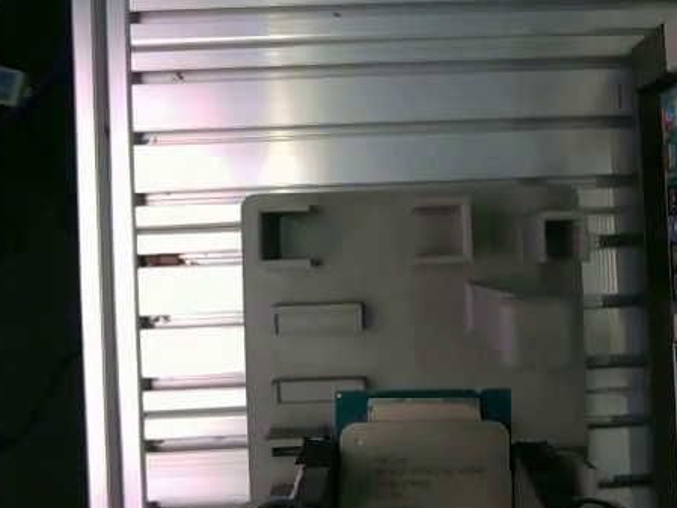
Of the cpu seen at x=421, y=477 and point x=634, y=374, is the latter farther from the camera? Return JSON.
Answer: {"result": true}
From where this photo was taken, how far away is point x=104, y=338, in centimetres? Return JSON.
Answer: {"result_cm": 39.8}
Which of the grey fixture plate seen at x=406, y=276 and point x=475, y=469 is at the greater distance from the camera? Return JSON.
Answer: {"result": "grey fixture plate seen at x=406, y=276"}
